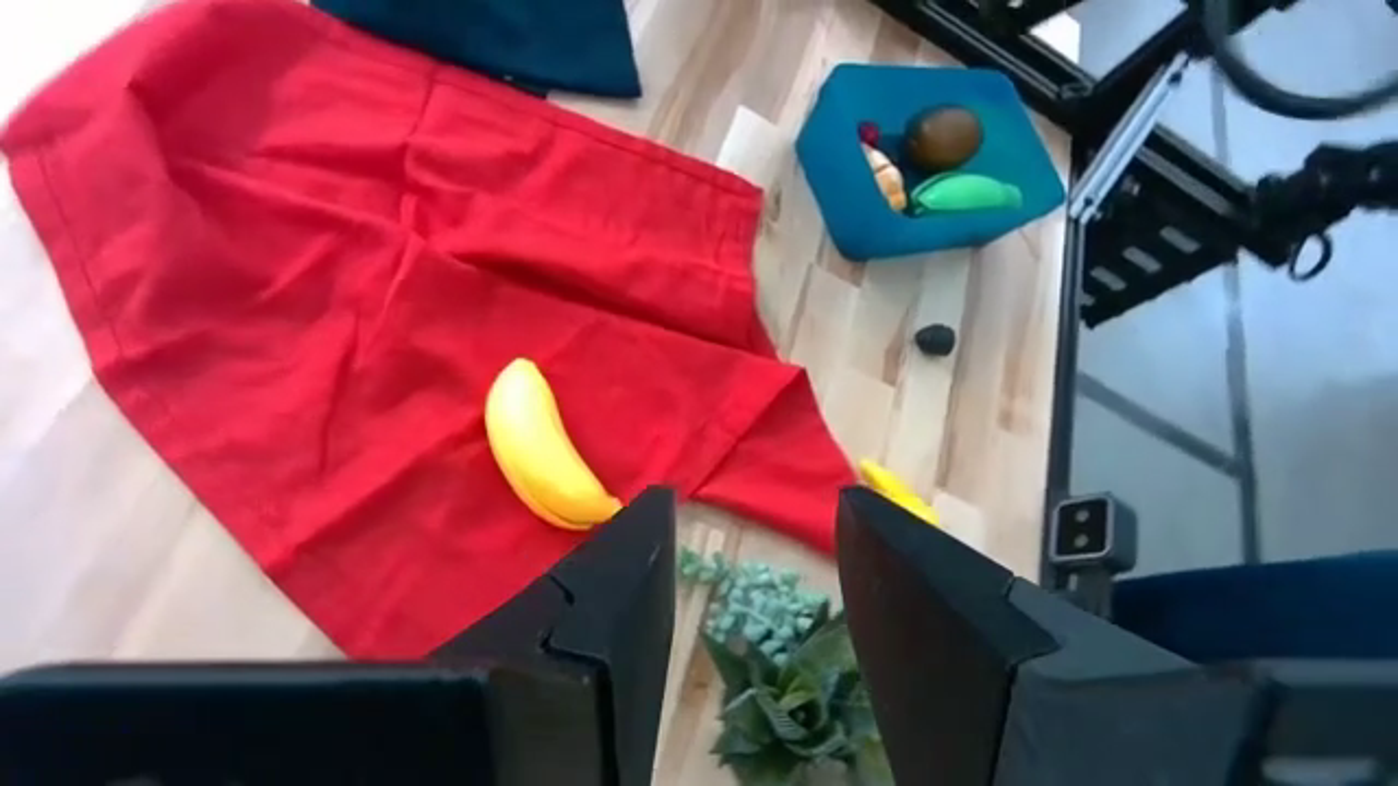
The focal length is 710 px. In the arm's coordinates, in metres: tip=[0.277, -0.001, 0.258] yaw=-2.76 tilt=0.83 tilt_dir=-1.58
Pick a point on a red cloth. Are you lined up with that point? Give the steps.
Red cloth: at (337, 221)
Where the gripper would land, going straight down: (513, 645)
Gap right in the picture ≈ -0.114 m
Gap up in the picture ≈ 0.204 m
Picture right, in the arm's axes = (cos(yaw), sin(yaw)) = (cos(-2.76), sin(-2.76)) = (-0.928, -0.372)
Picture up, in the arm's axes = (-sin(yaw), cos(yaw)) = (0.372, -0.928)
Move = gap right × picture right + gap up × picture up = -0.114 × (-0.928, -0.372) + 0.204 × (0.372, -0.928) = (0.182, -0.147) m
Goal = tip + move = (0.277, -0.001) + (0.182, -0.147) = (0.459, -0.148) m
Length of the move = √(0.182² + (-0.147)²) = 0.234 m
Lined up (within 0.02 m)? 0.234 ≥ 0.02, so no
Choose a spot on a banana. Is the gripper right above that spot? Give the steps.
Banana: at (551, 479)
Where the gripper would land, going straight down: (513, 645)
Gap right in the picture ≈ 0.007 m
Gap up in the picture ≈ 0.076 m
Picture right, in the arm's axes = (cos(yaw), sin(yaw)) = (cos(-2.76), sin(-2.76)) = (-0.928, -0.372)
Picture up, in the arm's axes = (-sin(yaw), cos(yaw)) = (0.372, -0.928)
Move = gap right × picture right + gap up × picture up = 0.007 × (-0.928, -0.372) + 0.076 × (0.372, -0.928) = (0.022, -0.073) m
Goal = tip + move = (0.277, -0.001) + (0.022, -0.073) = (0.299, -0.074) m
Length of the move = √(0.022² + (-0.073)²) = 0.076 m
Lined up (within 0.02 m)? 0.076 ≥ 0.02, so no
